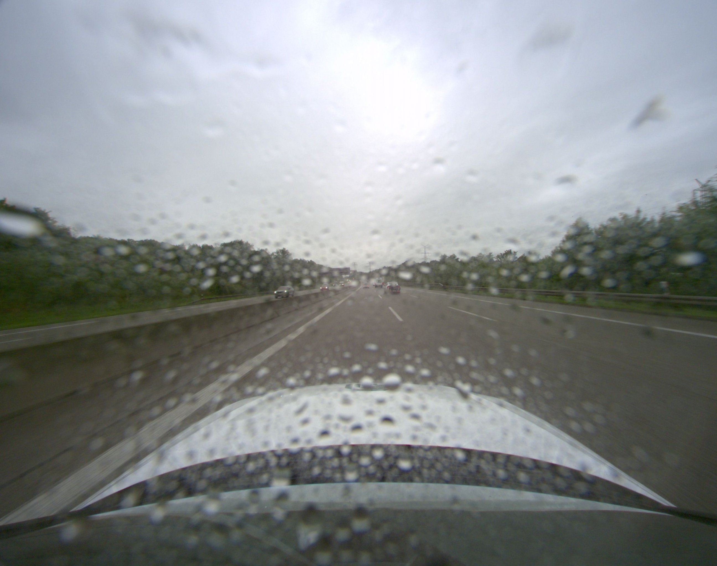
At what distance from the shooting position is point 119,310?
27.4m

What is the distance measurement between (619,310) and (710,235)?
7.56 m

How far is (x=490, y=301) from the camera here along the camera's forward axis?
18.9 metres

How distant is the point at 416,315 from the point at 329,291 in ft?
65.7

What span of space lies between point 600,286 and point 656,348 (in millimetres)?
16654

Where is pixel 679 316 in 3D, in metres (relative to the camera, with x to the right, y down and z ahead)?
(12.08, 1.32, 10.25)

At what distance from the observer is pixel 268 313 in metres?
11.9

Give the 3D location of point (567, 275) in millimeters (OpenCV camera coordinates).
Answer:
(17397, -532, 22910)

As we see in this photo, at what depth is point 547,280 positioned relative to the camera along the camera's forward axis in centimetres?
2483

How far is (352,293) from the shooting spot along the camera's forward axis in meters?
38.8

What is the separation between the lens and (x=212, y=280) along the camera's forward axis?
158 feet

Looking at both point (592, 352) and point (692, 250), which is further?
point (692, 250)

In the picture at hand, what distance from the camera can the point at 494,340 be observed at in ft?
22.5

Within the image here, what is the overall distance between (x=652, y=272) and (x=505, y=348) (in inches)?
881

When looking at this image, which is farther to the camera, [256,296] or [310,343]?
[256,296]

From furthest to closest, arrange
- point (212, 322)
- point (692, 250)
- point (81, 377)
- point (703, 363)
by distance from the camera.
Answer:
point (692, 250) → point (212, 322) → point (703, 363) → point (81, 377)

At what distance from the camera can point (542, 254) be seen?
3404cm

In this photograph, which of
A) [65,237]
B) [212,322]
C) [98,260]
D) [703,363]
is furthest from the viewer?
[65,237]

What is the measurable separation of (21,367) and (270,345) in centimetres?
382

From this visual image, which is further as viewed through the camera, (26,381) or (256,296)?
(256,296)

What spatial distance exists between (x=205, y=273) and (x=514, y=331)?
5821 cm

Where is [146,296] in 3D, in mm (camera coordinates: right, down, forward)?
(-26441, 1854, 32723)

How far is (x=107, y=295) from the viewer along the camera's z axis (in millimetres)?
28115
